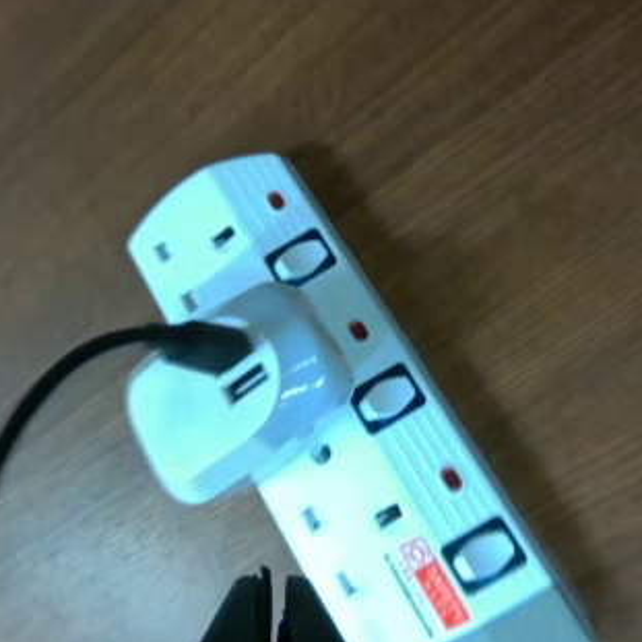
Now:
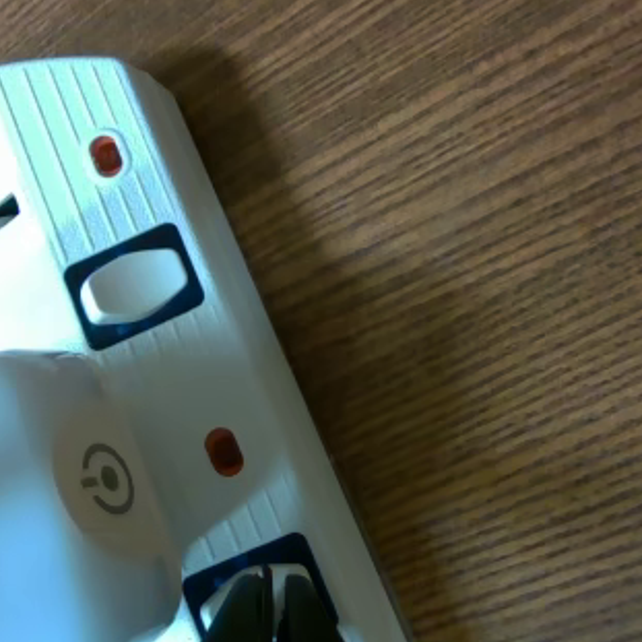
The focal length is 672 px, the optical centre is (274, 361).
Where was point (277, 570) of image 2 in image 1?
[394, 379]
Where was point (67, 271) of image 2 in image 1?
[265, 257]
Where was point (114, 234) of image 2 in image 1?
[286, 236]
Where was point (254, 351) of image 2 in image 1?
[364, 284]
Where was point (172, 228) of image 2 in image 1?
[315, 230]
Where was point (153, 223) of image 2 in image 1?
[306, 229]
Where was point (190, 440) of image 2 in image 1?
[342, 326]
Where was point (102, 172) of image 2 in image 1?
[275, 208]
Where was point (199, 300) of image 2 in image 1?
[334, 261]
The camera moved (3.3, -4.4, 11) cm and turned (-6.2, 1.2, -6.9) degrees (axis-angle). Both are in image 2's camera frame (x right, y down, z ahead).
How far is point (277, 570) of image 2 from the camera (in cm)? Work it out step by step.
Match in image 1: (394, 379)
Lens distortion: small
Without the rotation = (394, 379) rotated by (6.2, -1.2, 6.9) degrees = (381, 320)
Parallax in y = 320 - 570 = -250 px
Pixels from centre = 320 - 361 = -41 px
Depth = (focal length * move down - pixels from centre * move ahead) / parallax = (672 * (-4.4) - (-41) * 11) / (-250) = (-2956.8 - (-451)) / (-250) = -2505.8 / (-250) = 10.0 cm
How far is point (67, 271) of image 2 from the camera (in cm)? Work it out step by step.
Match in image 1: (265, 257)
Lens distortion: small
Without the rotation = (265, 257) rotated by (6.2, -1.2, 6.9) degrees = (268, 180)
Parallax in x = 268 - 67 = 201 px
Pixels from centre = 268 - 274 = -6 px
Depth = (focal length * move right - pixels from centre * move ahead) / parallax = (672 * 3.3 - (-6) * 11) / 201 = (2217.6 - (-66)) / 201 = 2283.6 / 201 = 11.4 cm
